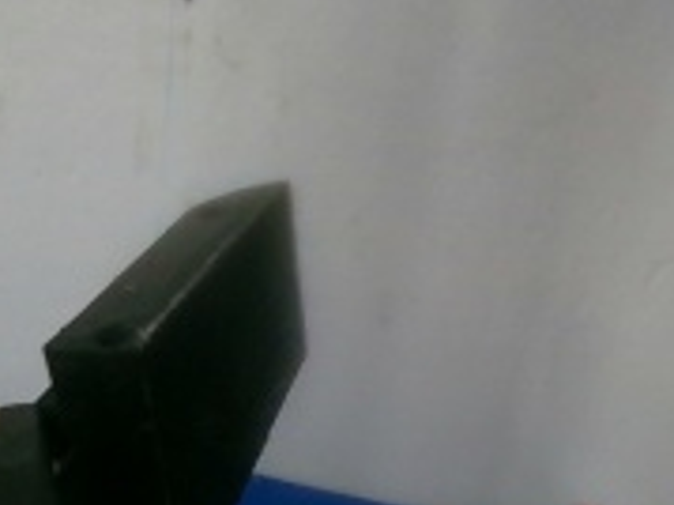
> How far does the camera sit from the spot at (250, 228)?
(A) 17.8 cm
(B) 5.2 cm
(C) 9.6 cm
(C) 9.6 cm
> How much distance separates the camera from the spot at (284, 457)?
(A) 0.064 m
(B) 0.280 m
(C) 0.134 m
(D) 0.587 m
(B) 0.280 m
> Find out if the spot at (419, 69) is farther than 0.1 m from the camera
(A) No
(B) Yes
(B) Yes
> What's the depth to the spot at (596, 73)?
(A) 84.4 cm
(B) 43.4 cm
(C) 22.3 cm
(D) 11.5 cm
(C) 22.3 cm
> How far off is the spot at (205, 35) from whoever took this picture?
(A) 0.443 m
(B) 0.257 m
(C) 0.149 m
(B) 0.257 m
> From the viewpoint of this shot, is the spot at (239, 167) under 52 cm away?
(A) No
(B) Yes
(B) Yes
